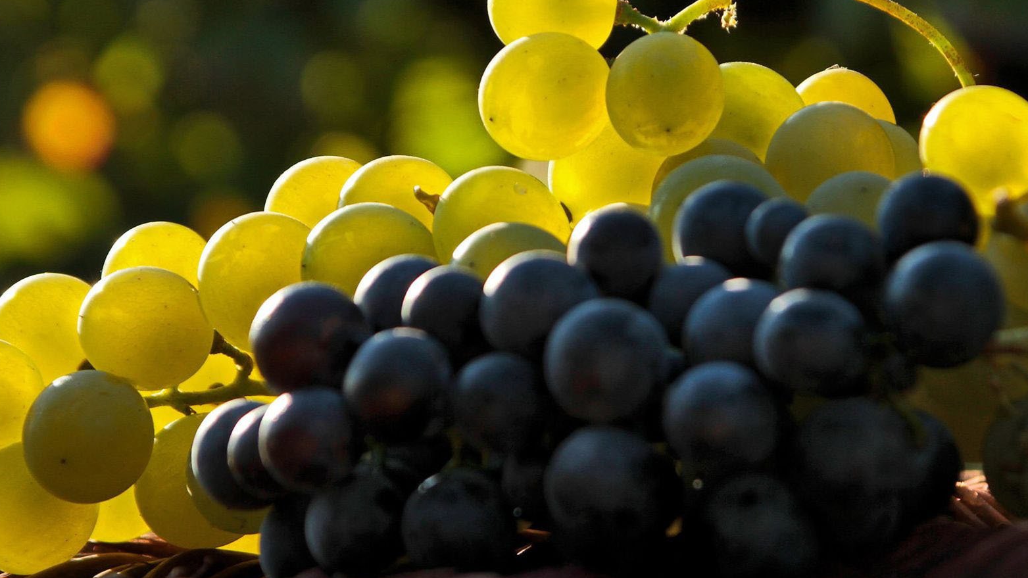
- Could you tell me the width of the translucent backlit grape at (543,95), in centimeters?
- 1.8 centimeters
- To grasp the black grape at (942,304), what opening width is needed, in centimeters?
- 1.4 centimeters
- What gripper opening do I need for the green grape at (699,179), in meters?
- 0.016 meters
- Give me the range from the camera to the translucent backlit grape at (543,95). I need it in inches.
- 9.9 inches
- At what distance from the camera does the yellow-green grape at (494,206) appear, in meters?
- 0.240 meters
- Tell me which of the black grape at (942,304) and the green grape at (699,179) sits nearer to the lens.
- The black grape
